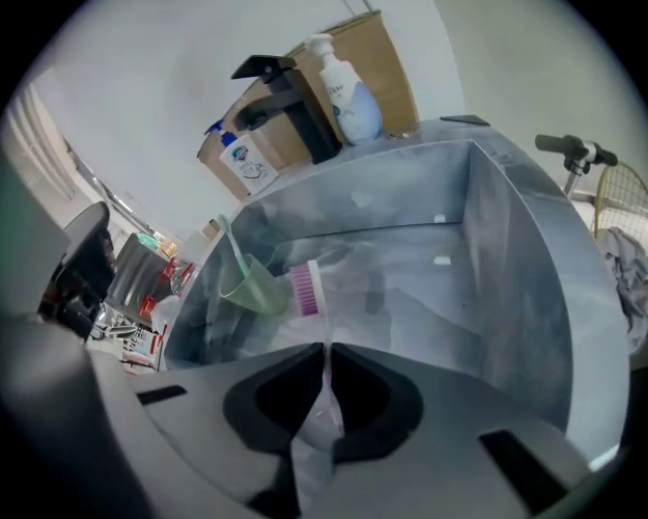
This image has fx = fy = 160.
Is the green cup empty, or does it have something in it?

It has something in it: a light teal toothbrush is standing inside.

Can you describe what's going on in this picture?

A gripper holds a toothbrush with purple and white bristles over a grey basin that has a green cup with another toothbrush in it, while a faucet and pump bottles stand along the back edge.

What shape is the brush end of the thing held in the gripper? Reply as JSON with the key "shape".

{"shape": "rectangular"}

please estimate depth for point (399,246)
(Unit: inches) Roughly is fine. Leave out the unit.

9

